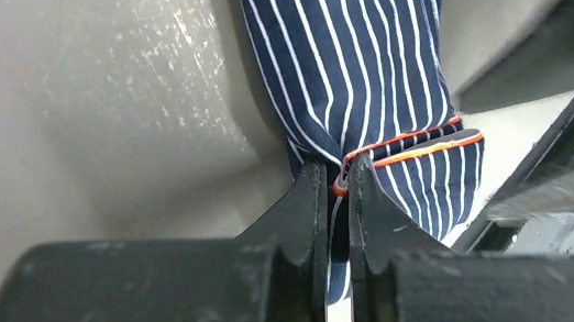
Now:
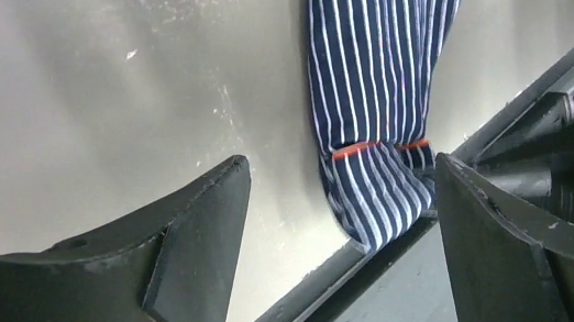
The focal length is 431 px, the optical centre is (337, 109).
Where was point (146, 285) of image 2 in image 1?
on the gripper
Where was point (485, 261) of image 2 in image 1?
on the gripper
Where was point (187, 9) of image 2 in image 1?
[37, 113]
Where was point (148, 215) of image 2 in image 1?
on the gripper
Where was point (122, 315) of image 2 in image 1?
on the gripper
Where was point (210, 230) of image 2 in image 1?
on the gripper
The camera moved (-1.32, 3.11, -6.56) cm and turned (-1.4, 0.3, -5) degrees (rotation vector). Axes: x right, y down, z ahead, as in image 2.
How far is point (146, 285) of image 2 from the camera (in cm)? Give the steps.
Same point in image 1: it moves with the camera, so can't triangulate
Depth by eye ≈ 7.4 cm
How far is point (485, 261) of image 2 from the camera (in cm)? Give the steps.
Same point in image 1: it moves with the camera, so can't triangulate
Depth by eye ≈ 9.5 cm
